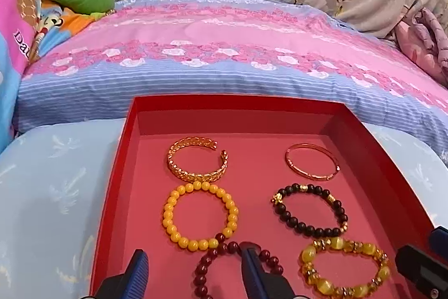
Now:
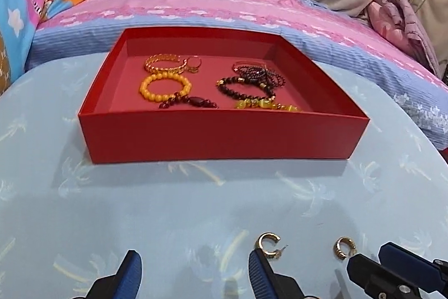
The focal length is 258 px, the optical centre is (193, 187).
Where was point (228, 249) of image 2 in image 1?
out of view
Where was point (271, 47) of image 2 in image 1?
[330, 119]
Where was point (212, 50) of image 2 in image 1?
[256, 125]
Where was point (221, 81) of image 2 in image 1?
[278, 196]
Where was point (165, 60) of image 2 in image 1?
[193, 145]
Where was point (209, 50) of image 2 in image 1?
[253, 125]
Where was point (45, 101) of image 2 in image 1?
[31, 223]
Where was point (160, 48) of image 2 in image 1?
[185, 124]
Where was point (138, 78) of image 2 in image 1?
[158, 187]
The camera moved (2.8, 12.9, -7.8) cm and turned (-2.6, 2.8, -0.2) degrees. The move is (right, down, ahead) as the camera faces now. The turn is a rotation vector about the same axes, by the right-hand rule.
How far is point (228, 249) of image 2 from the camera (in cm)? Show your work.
Match in image 1: out of view, so can't triangulate
Depth ≈ 16.0 cm
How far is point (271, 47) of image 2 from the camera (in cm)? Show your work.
Match in image 1: (330, 119)
Lens distortion: too large to triangulate
Depth ≈ 35.3 cm
